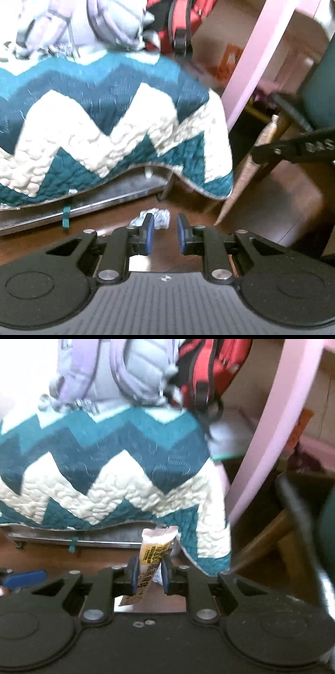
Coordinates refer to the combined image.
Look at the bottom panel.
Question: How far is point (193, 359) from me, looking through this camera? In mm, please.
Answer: Roughly 342 mm

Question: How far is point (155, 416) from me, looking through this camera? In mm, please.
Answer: Roughly 395 mm

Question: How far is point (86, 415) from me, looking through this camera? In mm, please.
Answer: Roughly 388 mm

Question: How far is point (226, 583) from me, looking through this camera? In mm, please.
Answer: Roughly 77 mm

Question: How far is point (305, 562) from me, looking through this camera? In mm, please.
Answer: Roughly 176 mm

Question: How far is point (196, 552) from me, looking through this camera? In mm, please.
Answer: Roughly 406 mm

